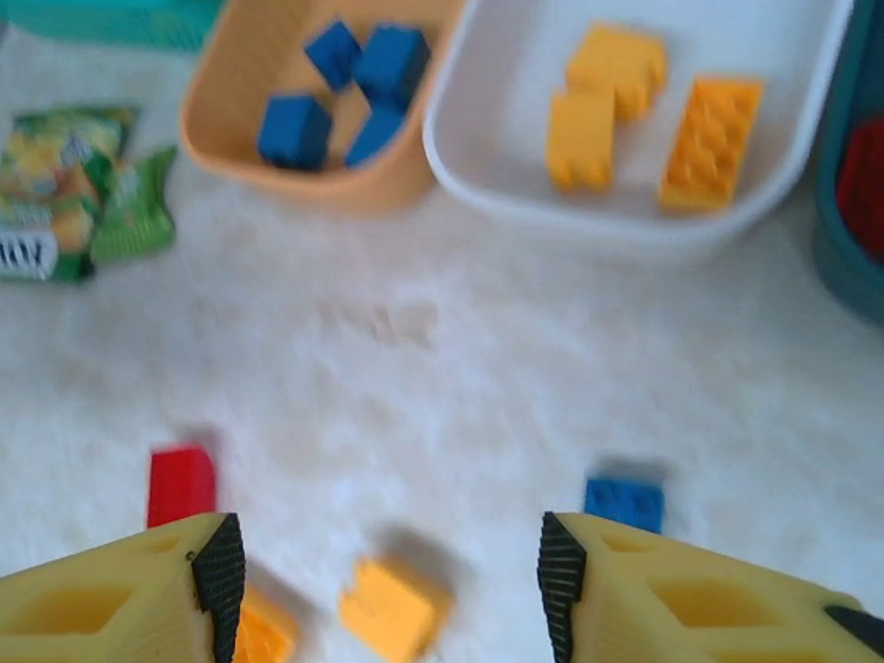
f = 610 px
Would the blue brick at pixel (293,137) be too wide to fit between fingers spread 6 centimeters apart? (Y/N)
N
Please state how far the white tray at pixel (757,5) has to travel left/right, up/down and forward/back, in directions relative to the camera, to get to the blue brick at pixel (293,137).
left: 25.3 centimeters, down: 5.5 centimeters, forward: 5.3 centimeters
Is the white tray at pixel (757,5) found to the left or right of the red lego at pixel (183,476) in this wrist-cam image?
right
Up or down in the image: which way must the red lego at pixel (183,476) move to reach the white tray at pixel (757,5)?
up
